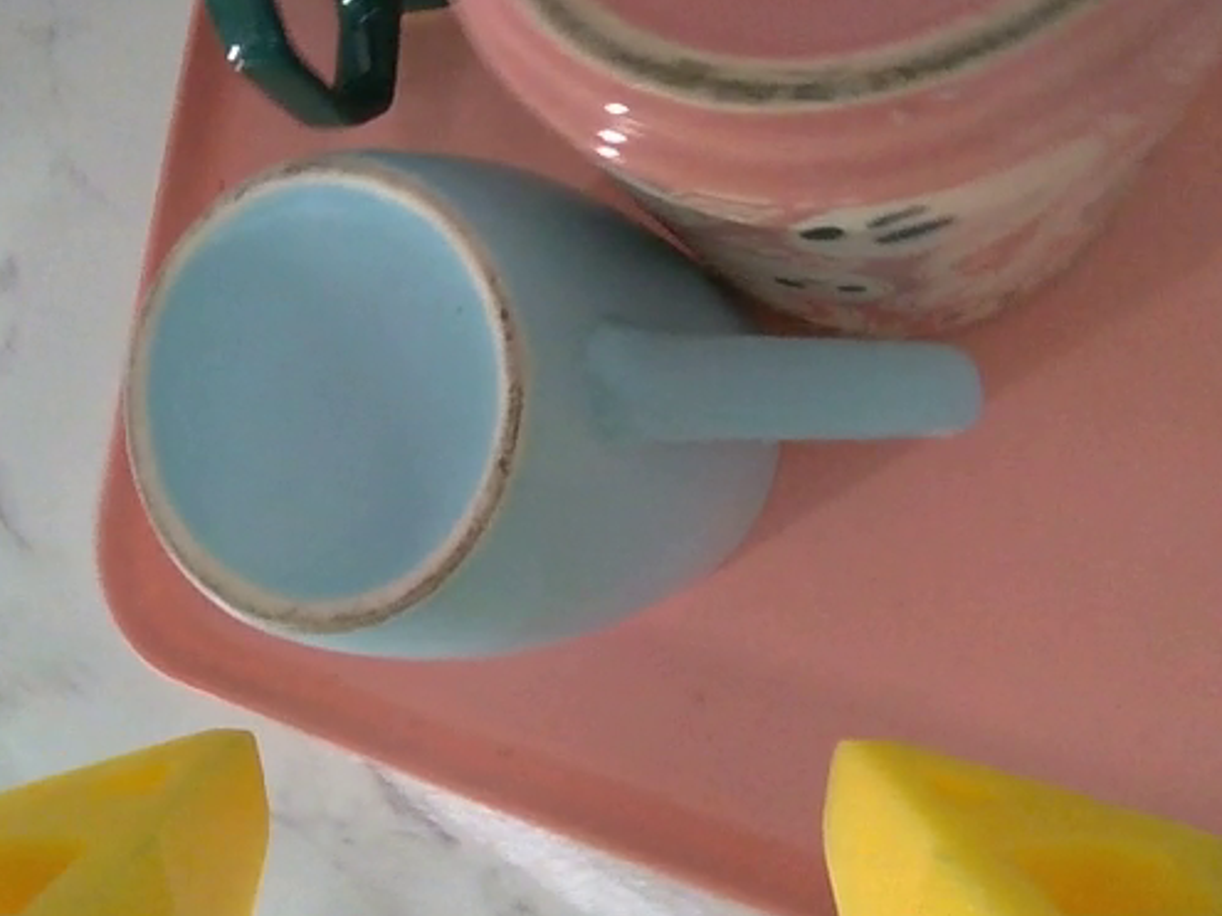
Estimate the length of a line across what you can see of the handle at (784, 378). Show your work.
True size ≈ 1.3 cm
Opposite edges: (781, 437), (787, 338)
Size in the image = sqrt((787 - 781)^2 + (437 - 338)^2) = 99 px
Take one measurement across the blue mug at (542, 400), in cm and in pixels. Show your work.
True size ≈ 6.4 cm
Opposite edges: (437, 656), (618, 218)
Size in the image = sqrt((618 - 437)^2 + (656 - 218)^2) = 474 px
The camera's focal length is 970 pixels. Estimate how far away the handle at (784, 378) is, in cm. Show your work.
Depth = focal length * true size / size in the image = 970 * 1.3 / 99 = 12.7 cm
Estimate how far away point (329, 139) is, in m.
0.238
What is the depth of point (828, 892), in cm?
18.4
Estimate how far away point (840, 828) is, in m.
0.089
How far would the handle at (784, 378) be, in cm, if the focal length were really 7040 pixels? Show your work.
Depth = focal length * true size / size in the image = 7040 * 1.3 / 99 = 92.4 cm
